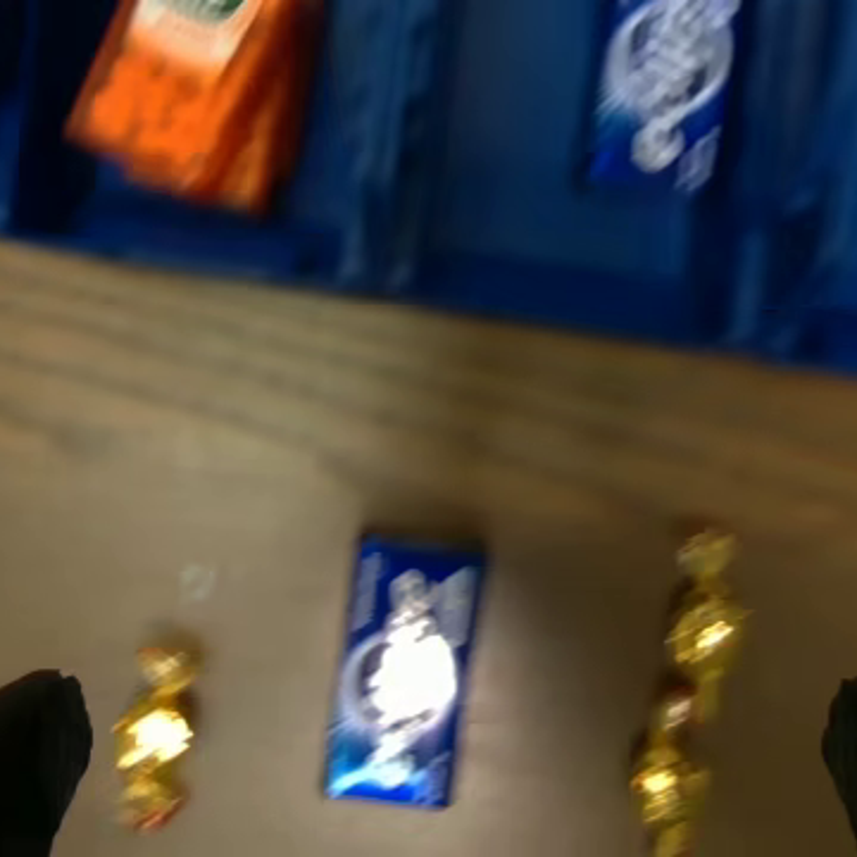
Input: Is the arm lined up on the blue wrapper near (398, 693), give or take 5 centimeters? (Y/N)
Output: N
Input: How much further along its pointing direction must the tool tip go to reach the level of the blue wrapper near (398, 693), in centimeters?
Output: 8.6
